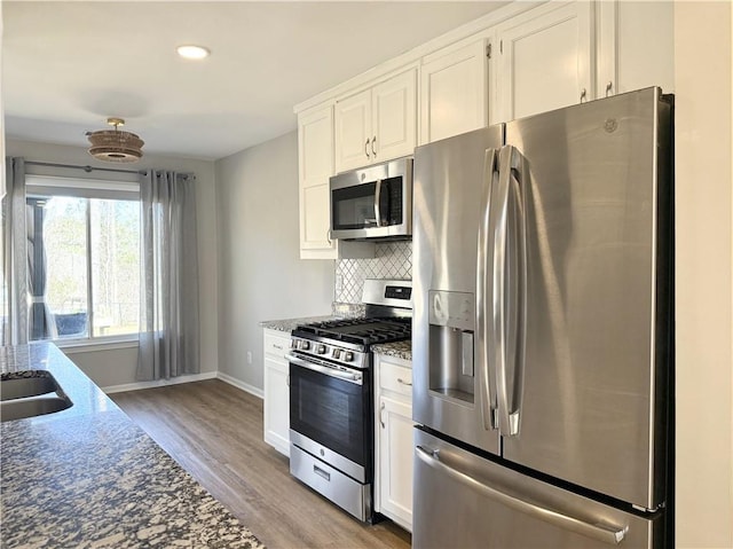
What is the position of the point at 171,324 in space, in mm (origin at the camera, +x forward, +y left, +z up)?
(5422, 2016, -520)

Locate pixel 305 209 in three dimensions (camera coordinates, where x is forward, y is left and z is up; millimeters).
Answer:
(3598, 420, 447)

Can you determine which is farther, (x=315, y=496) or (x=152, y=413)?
(x=152, y=413)

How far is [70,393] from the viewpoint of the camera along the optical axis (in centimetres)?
174

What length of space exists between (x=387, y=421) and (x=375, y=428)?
109mm

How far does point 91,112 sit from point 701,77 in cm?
385

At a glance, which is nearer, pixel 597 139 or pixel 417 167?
pixel 597 139

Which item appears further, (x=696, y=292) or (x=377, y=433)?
(x=377, y=433)

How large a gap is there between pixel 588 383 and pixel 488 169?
694 mm

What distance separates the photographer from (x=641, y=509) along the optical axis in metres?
1.39

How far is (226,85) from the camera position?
3207 millimetres

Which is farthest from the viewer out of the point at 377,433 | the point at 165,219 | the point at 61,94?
the point at 165,219

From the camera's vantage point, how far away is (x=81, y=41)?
8.36 ft

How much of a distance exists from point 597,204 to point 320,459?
6.84 ft

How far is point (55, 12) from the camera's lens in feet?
7.32

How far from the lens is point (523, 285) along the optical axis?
157 centimetres

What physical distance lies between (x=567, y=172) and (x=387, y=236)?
136cm

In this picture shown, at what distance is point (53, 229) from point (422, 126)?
4.12 meters

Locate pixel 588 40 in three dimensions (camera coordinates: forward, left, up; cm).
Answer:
(190, -80, 84)

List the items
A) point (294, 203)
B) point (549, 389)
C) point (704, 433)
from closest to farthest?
point (704, 433)
point (549, 389)
point (294, 203)

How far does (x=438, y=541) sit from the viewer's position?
1931 mm

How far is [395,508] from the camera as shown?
247 centimetres

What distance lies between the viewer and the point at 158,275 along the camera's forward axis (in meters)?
5.36
